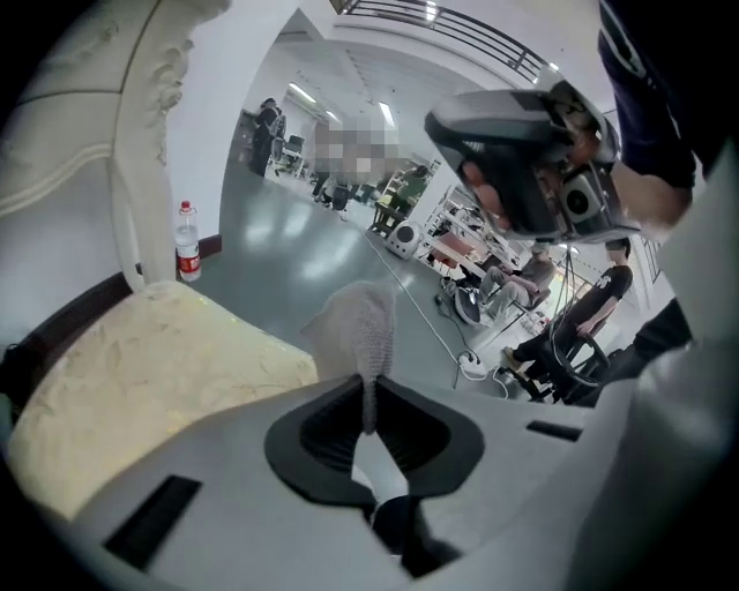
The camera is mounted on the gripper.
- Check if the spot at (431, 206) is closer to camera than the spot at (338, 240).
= No.
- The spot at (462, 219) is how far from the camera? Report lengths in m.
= 1.91
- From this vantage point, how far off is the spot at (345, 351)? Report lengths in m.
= 0.12
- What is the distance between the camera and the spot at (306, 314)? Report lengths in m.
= 0.75
